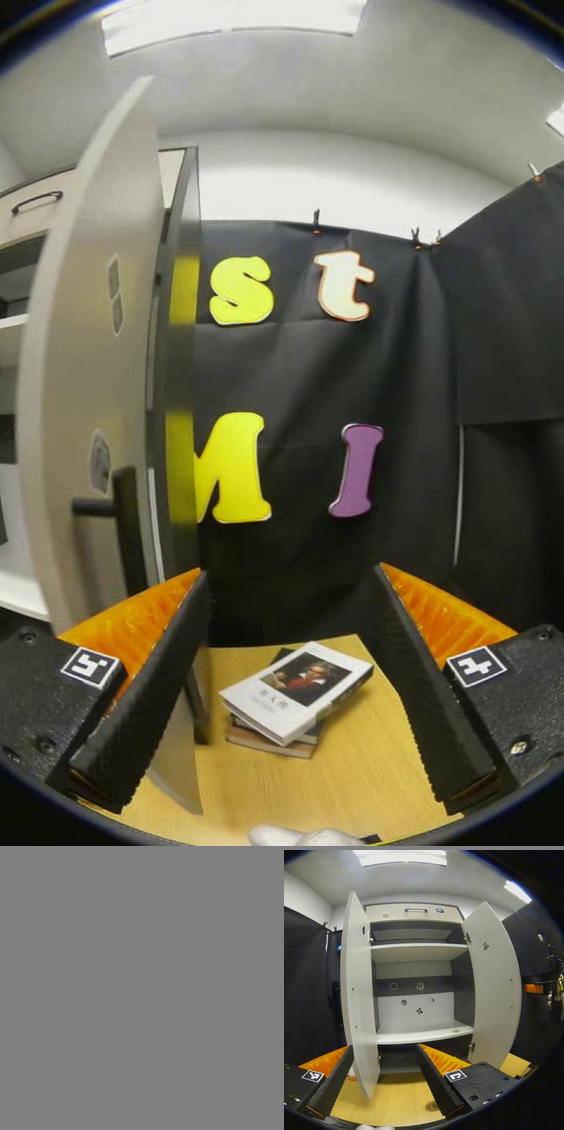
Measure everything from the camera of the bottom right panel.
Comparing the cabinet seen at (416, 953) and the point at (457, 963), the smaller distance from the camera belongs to the cabinet seen at (416, 953).
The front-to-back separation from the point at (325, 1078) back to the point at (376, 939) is 59.2 centimeters.
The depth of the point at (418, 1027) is 67.5 centimeters.
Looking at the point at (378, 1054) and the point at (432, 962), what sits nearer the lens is the point at (378, 1054).
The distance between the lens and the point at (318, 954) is 72.7 centimeters.
